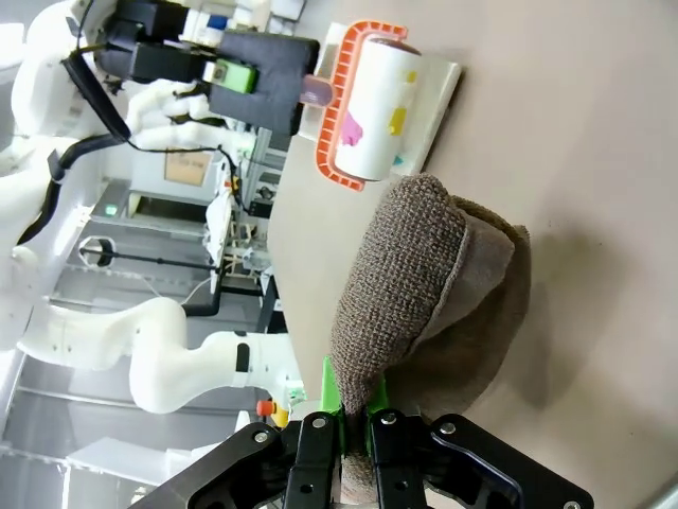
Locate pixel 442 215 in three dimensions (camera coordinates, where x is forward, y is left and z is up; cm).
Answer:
(9.8, -2.9, 1.3)

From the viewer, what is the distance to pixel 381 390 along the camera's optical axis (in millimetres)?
112

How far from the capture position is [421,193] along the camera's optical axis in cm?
9.9

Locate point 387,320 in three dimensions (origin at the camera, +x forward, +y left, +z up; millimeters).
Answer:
(102, -15, -15)

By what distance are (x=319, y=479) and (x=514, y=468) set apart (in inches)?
1.76

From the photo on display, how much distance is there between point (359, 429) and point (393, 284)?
45mm

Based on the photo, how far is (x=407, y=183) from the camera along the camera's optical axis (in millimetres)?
101

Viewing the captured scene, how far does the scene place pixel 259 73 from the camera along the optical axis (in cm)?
24.5

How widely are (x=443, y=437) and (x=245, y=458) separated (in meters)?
0.049

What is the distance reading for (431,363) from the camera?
0.438 feet

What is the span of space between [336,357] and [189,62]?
0.240 m

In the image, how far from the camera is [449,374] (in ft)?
0.442

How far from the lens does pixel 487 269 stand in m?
0.107

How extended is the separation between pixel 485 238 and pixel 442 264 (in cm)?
1.7

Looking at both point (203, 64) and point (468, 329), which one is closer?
point (468, 329)

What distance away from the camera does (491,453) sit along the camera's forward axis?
8.0 centimetres

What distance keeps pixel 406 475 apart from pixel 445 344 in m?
0.064

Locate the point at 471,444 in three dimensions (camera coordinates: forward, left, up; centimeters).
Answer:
(8.3, -3.5, -4.4)

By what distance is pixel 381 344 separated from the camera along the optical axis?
104 millimetres
